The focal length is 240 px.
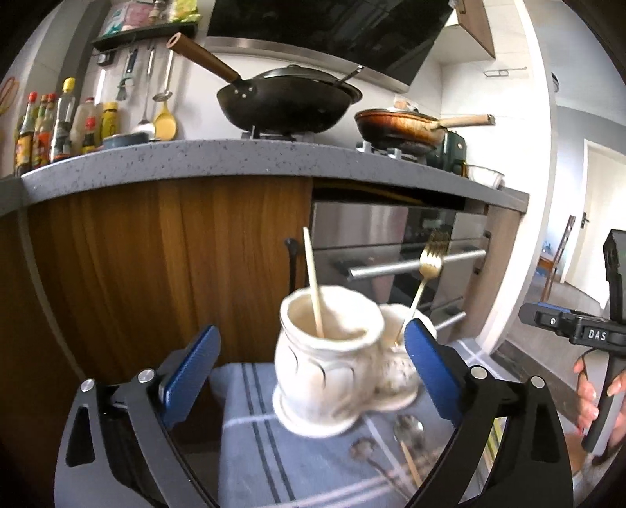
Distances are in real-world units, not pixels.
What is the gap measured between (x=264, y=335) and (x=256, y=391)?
5.45 inches

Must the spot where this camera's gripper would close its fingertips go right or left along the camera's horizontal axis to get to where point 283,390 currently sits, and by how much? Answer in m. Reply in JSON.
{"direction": "left", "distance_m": 0.027}

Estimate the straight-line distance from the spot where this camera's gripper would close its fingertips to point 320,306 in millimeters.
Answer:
86

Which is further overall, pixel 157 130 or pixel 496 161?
pixel 496 161

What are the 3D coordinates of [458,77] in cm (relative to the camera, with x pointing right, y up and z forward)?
(80.9, 101.1, 86.9)

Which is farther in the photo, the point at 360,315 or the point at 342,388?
the point at 360,315

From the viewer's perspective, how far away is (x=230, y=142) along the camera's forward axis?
244mm

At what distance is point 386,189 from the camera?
1.739ft

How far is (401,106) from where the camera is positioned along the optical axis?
0.662 m

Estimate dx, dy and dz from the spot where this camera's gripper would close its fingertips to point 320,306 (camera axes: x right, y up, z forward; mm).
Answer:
(7, -10, 88)

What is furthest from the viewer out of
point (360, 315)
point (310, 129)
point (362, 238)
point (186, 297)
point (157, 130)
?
point (157, 130)

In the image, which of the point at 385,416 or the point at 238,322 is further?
the point at 238,322

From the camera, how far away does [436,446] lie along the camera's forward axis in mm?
192

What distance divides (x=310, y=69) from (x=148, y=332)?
0.616m

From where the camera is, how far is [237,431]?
0.209 m

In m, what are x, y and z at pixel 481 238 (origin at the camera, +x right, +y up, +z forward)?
(0.531, 0.064, 0.624)

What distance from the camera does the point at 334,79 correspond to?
41.9 cm

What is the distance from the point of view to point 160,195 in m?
0.252

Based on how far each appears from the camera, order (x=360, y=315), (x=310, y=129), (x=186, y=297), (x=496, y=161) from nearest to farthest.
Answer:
(x=360, y=315)
(x=186, y=297)
(x=310, y=129)
(x=496, y=161)

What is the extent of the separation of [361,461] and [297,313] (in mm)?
182

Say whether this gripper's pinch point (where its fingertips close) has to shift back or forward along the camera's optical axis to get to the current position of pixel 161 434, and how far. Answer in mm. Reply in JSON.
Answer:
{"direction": "back", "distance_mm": 90}

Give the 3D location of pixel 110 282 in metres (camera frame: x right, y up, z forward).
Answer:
(-0.289, -0.034, 0.253)

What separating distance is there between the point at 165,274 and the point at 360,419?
0.317 meters

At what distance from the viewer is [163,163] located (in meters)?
0.218

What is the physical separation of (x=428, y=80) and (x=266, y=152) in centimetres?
130.3

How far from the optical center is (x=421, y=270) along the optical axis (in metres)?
0.276

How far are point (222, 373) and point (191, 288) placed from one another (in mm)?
140
